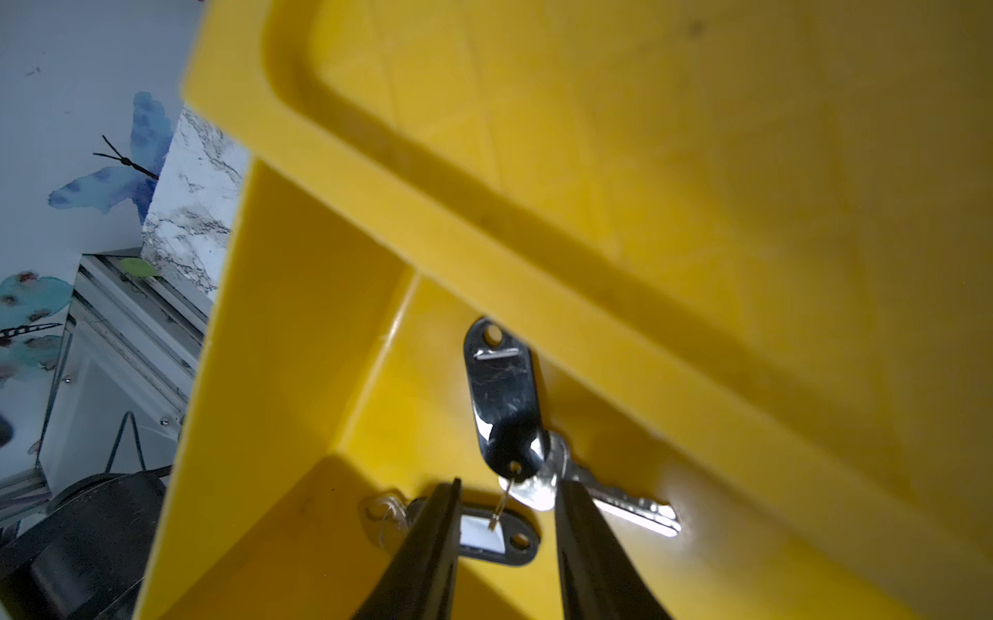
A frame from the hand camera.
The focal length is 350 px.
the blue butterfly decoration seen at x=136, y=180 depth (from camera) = 0.38m
